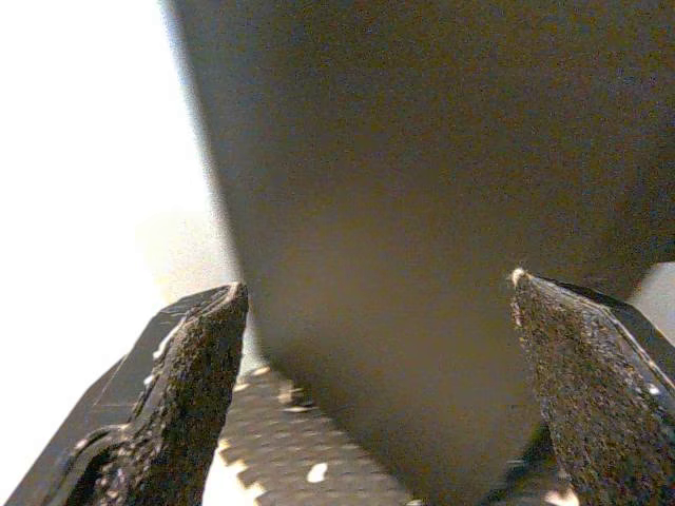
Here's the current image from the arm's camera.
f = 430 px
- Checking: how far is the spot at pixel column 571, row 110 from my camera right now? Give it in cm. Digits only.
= 21.8
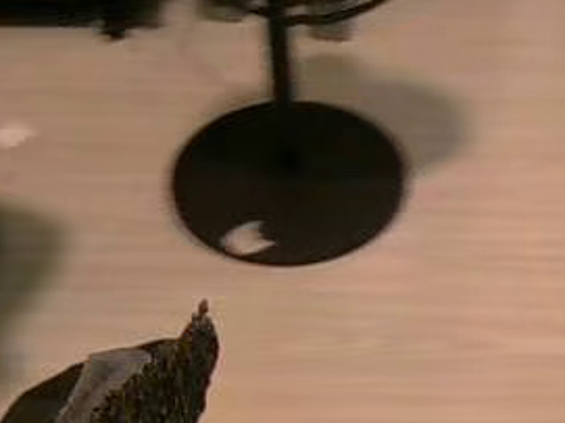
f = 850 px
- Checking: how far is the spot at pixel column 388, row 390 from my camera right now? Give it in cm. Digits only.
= 90.0
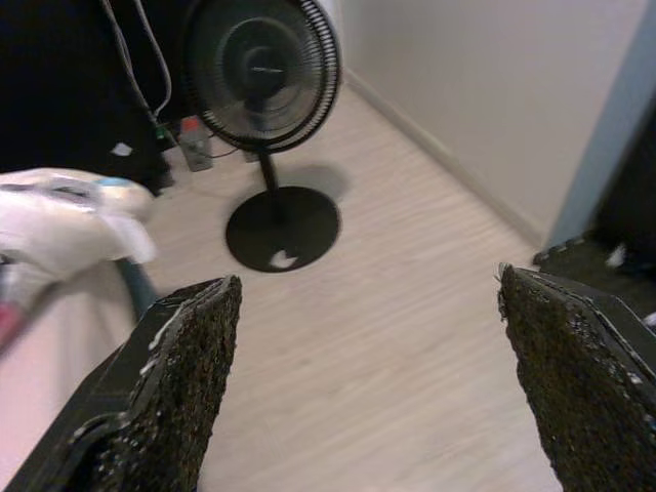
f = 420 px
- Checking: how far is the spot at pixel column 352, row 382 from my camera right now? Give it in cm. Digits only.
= 84.8
